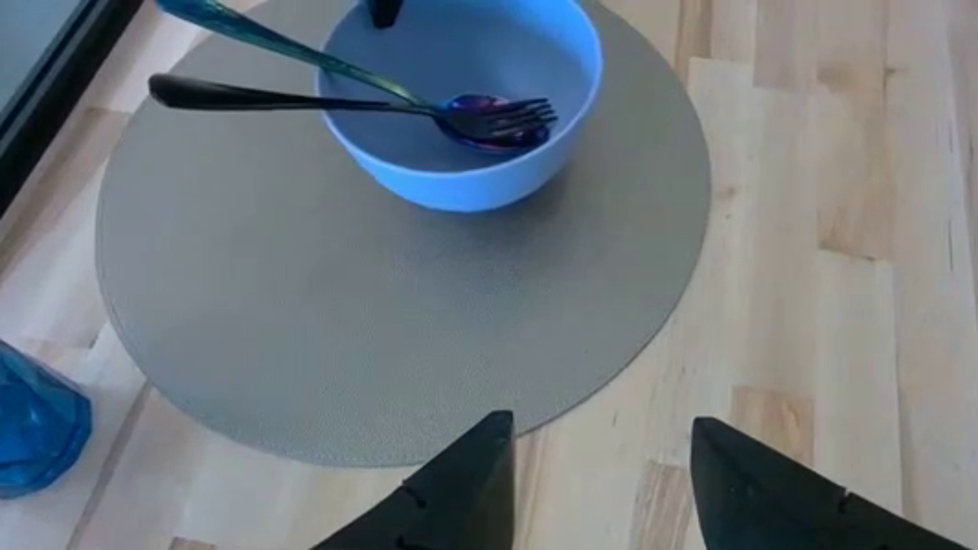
Could you tell me the side and height adjustment to line the gripper up with the bowl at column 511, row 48?
A: 4 cm left / 10 cm down B: 4 cm right / 10 cm down C: 4 cm right / 10 cm up D: 4 cm left / 10 cm up
D

Camera distance of the bowl?
A: 6 cm B: 36 cm C: 11 cm D: 20 cm
B

